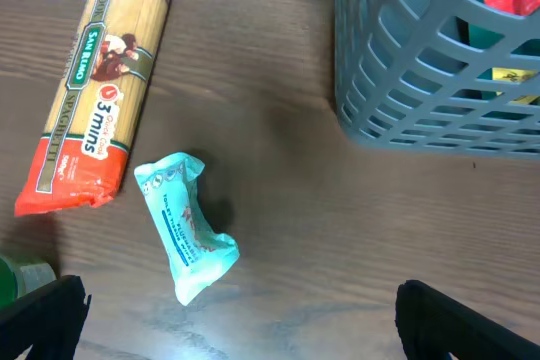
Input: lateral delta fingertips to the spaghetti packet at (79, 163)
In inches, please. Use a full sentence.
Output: The left/right displacement of the spaghetti packet at (79, 163) relative to the tool tip is 5.7 in left.
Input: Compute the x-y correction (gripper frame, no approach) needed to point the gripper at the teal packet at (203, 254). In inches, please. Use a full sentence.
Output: The alignment correction needed for the teal packet at (203, 254) in the tool frame is 1.1 in left and 3.4 in down.
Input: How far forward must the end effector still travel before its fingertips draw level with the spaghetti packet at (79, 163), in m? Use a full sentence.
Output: Projected onto the approach axis, the distance from the fingertips to the spaghetti packet at (79, 163) comes to 0.198 m.
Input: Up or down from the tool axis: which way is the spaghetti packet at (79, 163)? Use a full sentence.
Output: In the tool frame, the vertical direction toward the spaghetti packet at (79, 163) is down.
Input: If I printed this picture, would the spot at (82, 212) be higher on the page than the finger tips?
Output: Yes.
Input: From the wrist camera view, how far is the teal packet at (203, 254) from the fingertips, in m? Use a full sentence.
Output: Distance from the claw tips to the teal packet at (203, 254) is estimated at 0.155 m.
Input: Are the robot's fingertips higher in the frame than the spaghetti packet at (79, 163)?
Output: No.
